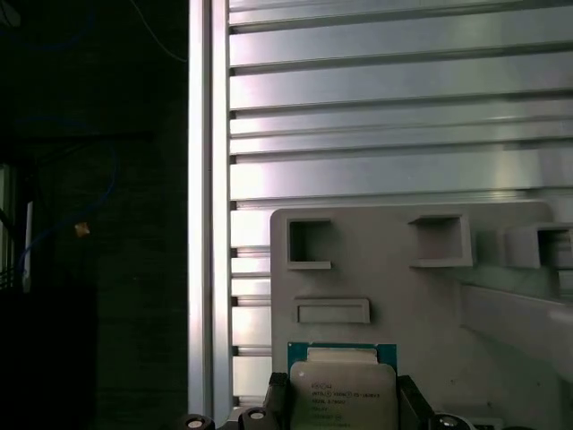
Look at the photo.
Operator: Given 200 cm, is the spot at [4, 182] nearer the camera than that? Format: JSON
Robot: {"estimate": true}
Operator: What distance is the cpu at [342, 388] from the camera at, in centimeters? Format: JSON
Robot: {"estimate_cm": 12.5}
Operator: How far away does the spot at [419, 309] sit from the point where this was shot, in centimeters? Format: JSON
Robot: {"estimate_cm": 27.0}
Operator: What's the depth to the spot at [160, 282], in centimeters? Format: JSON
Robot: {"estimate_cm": 117.2}
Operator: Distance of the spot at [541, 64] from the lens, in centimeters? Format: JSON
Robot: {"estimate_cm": 28.4}
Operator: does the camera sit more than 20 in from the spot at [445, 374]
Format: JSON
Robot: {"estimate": false}
